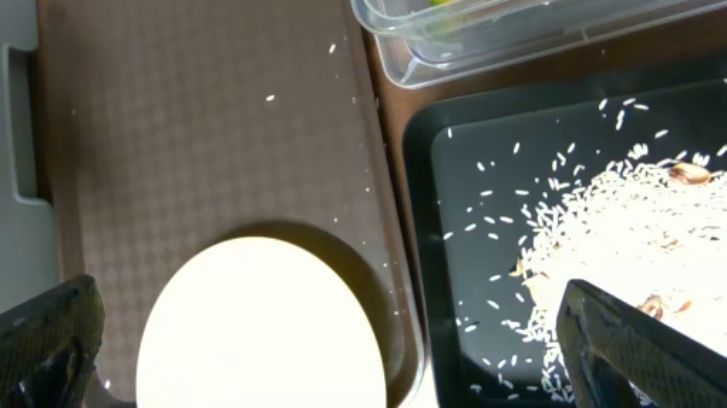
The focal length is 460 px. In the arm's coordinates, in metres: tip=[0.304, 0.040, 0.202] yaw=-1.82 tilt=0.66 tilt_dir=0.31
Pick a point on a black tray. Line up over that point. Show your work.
Black tray: pixel (713, 114)
Spot straight below the gripper: (455, 244)
Offset right in the picture ≈ 0.135 m
Offset up in the picture ≈ 0.071 m
Picture right, in the arm's axes = (cos(yaw), sin(yaw)) = (cos(-1.82), sin(-1.82)) = (-0.247, -0.969)
Picture up, in the arm's axes = (-sin(yaw), cos(yaw)) = (0.969, -0.247)
Move = offset right × picture right + offset up × picture up = 0.135 × (-0.247, -0.969) + 0.071 × (0.969, -0.247) = (0.035, -0.148) m
Goal = tip + move = (0.304, 0.040) + (0.035, -0.148) = (0.339, -0.108) m
Length of the move = √(0.035² + (-0.148)²) = 0.152 m
Lined up before the move (within 0.02 m)? 0.152 ≥ 0.02, so no
